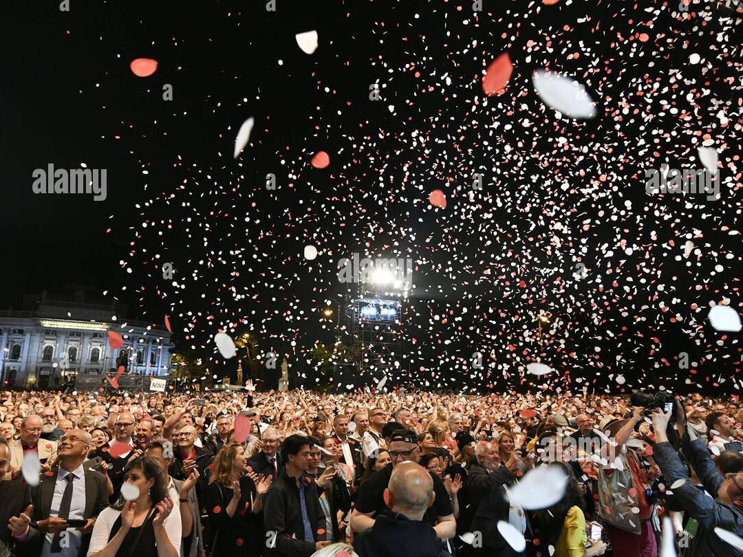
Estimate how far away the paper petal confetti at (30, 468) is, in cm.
465.2
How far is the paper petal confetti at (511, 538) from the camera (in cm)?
407.8
